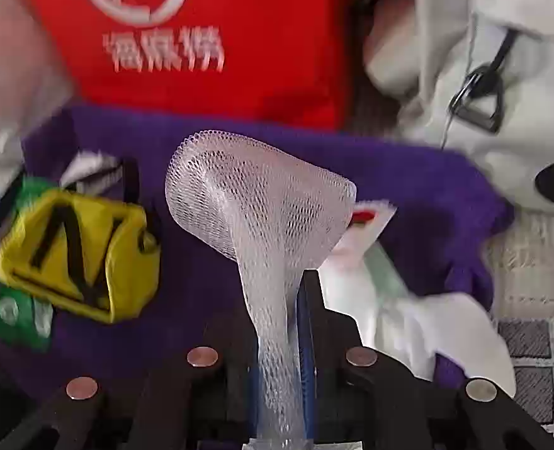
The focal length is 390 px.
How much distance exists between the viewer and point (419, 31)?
0.634 ft

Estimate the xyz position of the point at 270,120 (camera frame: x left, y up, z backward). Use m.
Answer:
(0.005, 0.071, -0.256)

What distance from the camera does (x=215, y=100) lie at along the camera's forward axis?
25.4cm

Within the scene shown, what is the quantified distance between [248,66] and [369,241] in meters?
0.127

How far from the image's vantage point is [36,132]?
282 mm

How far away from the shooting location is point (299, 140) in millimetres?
245

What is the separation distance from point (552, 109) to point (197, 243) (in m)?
0.230

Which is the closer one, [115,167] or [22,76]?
[115,167]

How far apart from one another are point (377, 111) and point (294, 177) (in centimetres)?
18.9

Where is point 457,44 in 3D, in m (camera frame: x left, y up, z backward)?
(-0.103, 0.100, -0.185)

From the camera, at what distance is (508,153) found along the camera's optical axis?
7.77 inches

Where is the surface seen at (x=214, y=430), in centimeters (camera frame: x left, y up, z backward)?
(1.3, -4.3, -7.2)

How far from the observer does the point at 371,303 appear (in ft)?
0.612

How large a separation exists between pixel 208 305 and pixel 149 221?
2.43 inches

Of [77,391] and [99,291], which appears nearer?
[77,391]

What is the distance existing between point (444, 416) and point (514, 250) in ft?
0.635

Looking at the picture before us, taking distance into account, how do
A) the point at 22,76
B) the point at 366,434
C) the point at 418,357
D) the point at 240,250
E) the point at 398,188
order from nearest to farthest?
the point at 366,434
the point at 240,250
the point at 418,357
the point at 398,188
the point at 22,76

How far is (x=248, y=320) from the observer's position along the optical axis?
0.326 ft

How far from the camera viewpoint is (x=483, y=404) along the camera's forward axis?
0.064 meters

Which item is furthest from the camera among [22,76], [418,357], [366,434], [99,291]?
[22,76]

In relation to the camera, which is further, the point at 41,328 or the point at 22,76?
the point at 22,76

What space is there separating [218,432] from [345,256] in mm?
131

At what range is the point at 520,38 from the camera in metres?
0.157
